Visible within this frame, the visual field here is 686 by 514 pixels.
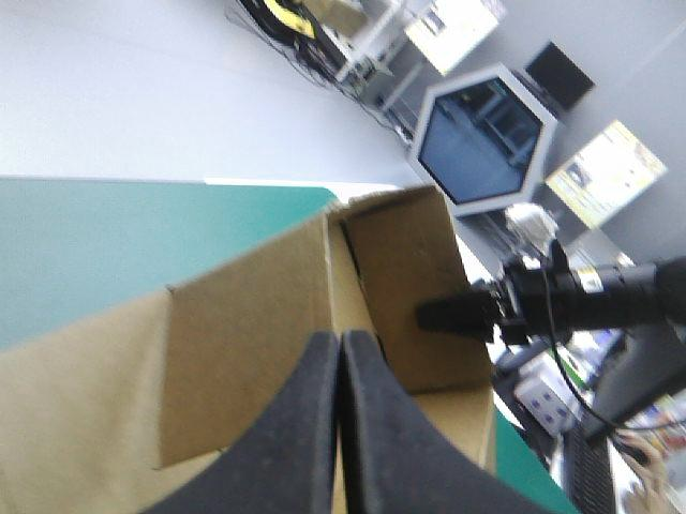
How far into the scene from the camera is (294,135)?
265.2 centimetres

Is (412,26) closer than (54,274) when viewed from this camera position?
No

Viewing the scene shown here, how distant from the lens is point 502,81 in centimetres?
306.7

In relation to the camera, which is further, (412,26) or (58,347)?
(412,26)

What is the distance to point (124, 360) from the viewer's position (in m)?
0.44

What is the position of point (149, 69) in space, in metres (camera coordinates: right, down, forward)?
(-0.772, -0.661, 2.180)

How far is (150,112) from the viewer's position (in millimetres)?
1982

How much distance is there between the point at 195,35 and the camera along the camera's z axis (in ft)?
8.76

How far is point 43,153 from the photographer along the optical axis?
1.51 m

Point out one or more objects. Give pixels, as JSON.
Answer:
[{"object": "box", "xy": [245, 342]}]

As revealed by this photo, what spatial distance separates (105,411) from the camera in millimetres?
408

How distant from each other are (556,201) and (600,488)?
95.53 inches

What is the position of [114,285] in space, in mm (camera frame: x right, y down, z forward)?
(-215, 53, 510)

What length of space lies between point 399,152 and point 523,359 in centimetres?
250.5

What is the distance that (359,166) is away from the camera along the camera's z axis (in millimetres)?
2920

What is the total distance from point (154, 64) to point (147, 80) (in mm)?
154

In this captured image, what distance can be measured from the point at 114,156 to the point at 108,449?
4.818ft

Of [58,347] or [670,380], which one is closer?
[58,347]
